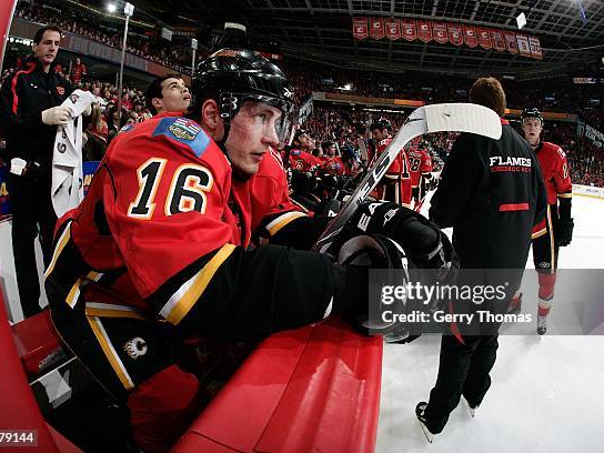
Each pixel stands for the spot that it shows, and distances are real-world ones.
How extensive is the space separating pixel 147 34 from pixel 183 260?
23877 millimetres

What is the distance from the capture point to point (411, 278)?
773mm

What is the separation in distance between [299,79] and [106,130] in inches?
989

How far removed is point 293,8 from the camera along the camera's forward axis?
2109 cm

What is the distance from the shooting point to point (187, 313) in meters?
0.67

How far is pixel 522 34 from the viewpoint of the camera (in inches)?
800

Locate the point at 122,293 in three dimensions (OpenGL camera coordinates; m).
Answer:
(-0.47, -0.18, -1.01)

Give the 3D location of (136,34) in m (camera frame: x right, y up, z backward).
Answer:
(-8.59, 9.92, -19.71)

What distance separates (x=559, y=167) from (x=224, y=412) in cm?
324

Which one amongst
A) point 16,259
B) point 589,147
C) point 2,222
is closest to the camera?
point 16,259

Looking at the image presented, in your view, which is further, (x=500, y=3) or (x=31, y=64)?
(x=500, y=3)

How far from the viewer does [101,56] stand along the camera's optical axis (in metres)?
15.6

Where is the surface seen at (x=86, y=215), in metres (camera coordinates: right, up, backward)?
(-0.56, 0.03, -0.98)

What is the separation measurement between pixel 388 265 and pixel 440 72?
32795mm

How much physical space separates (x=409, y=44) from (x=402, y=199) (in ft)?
80.6

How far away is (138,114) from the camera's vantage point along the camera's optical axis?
6295 mm

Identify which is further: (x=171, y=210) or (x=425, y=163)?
(x=425, y=163)

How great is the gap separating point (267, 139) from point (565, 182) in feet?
9.14

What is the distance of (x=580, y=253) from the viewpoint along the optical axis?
5.02 meters

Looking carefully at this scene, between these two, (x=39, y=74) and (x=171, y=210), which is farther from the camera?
(x=39, y=74)

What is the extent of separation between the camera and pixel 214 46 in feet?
72.0

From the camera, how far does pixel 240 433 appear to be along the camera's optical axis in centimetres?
48

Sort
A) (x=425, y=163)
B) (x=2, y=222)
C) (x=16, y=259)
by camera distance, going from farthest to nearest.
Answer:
(x=425, y=163) → (x=2, y=222) → (x=16, y=259)
